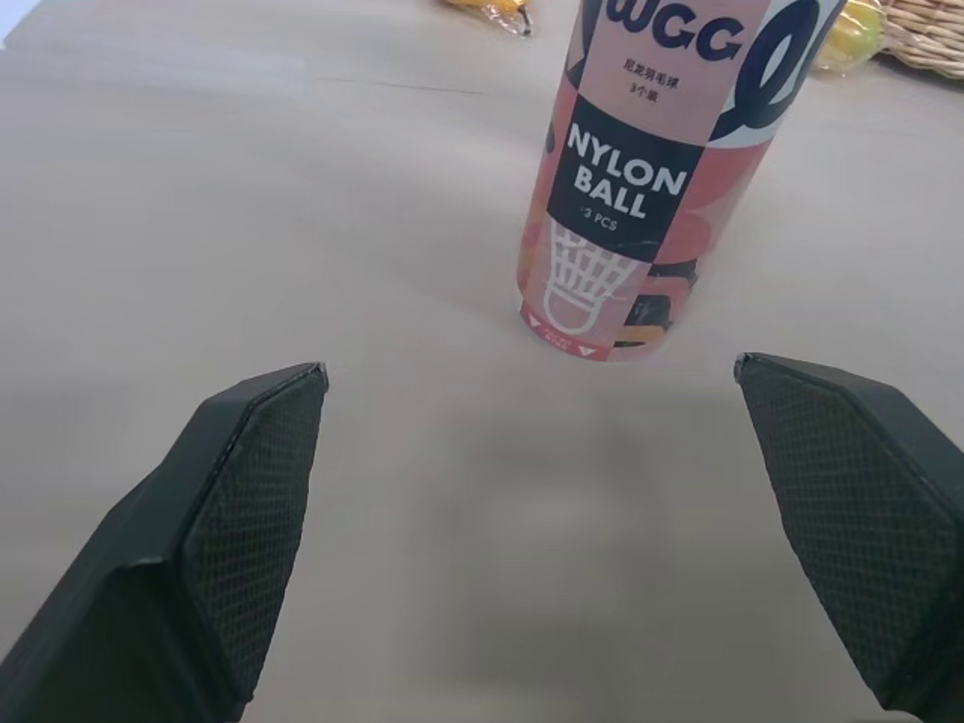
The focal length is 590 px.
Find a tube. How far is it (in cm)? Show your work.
Pixel: (648, 195)
Opposite edges: (556, 98), (739, 195)
Apparent size = sqrt((739 - 556)^2 + (195 - 98)^2) = 207 px
True size ≈ 5.8 cm
Depth = focal length * true size / apparent size = 590 * 5.8 / 207 = 16.5 cm
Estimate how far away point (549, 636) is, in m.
0.13
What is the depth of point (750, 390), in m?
0.10
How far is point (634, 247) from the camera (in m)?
0.17
